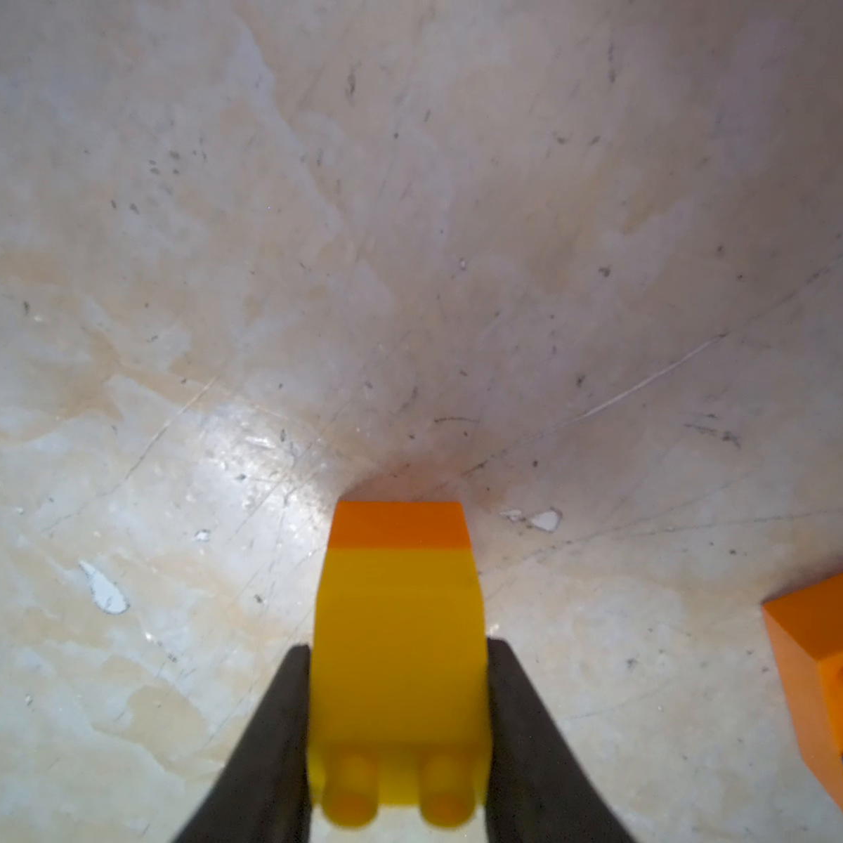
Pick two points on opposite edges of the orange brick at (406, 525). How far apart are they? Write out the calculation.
True size ≈ 3.0 cm
Edge pixels: (332, 525), (467, 526)
Apparent size = √((467 - 332)² + (526 - 525)²) = 135 px
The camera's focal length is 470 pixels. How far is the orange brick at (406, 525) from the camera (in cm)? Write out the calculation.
Distance from the camera = focal length × true size / apparent size = 470 × 3.0 / 135 = 10.4 cm
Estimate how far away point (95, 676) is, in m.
0.14
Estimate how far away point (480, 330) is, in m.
0.10
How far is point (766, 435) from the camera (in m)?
0.11
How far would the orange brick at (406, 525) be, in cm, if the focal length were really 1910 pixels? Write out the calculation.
Distance from the camera = focal length × true size / apparent size = 1910 × 3.0 / 135 = 42.4 cm
